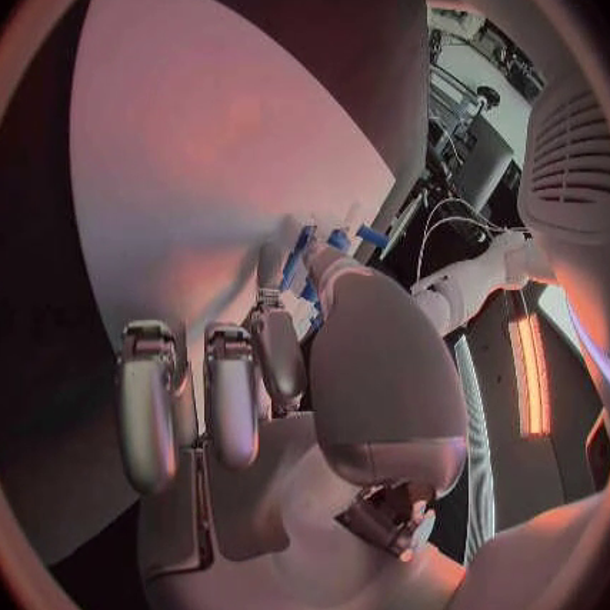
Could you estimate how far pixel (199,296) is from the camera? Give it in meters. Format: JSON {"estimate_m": 0.098}
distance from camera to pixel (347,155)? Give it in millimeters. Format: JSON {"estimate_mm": 133}
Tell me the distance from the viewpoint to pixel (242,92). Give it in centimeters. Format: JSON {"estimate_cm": 5.1}
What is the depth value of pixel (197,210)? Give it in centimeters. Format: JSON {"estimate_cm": 6.8}
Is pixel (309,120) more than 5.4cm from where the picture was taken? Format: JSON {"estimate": true}
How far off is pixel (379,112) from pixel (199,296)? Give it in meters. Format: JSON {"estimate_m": 0.181}
